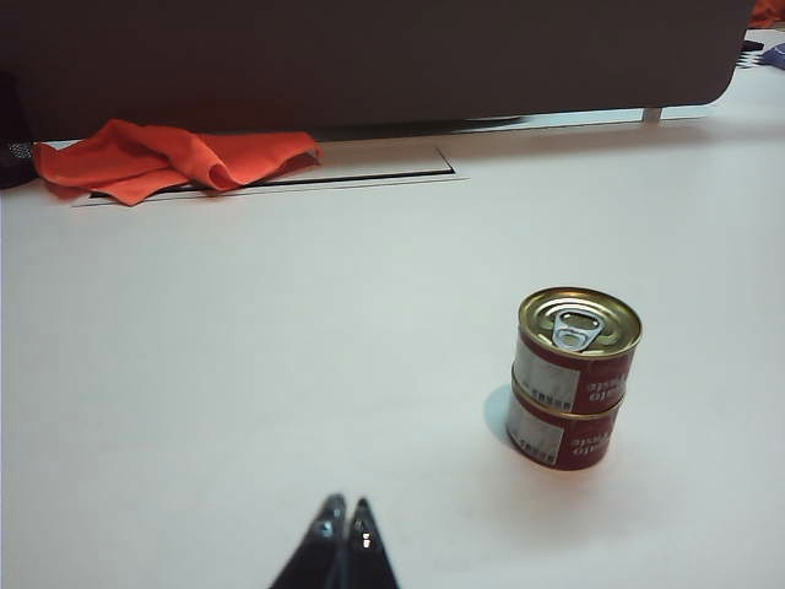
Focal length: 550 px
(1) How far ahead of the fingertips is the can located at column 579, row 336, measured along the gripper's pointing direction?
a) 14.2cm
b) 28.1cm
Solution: a
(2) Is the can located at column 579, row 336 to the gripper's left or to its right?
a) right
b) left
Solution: a
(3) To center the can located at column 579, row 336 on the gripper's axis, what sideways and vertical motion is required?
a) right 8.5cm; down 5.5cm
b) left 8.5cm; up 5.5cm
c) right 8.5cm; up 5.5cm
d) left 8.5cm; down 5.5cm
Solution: a
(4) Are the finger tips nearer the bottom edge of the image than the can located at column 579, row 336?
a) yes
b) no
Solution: a
